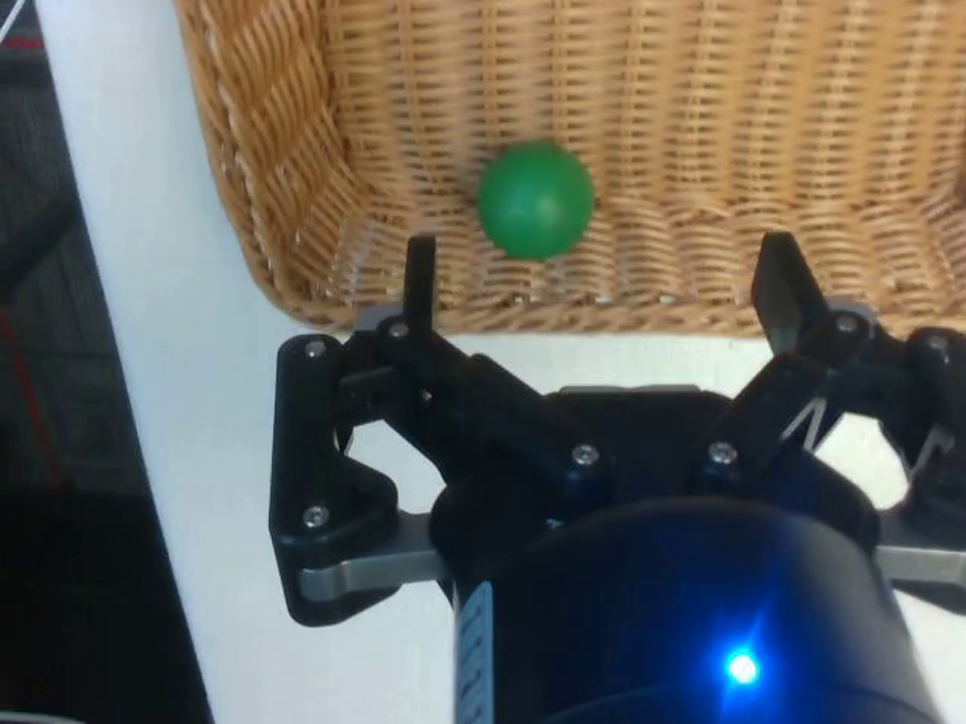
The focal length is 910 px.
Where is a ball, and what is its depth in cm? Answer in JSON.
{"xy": [535, 195], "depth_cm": 33.3}
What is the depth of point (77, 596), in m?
1.460
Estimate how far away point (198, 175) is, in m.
0.380
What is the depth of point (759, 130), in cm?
34.5
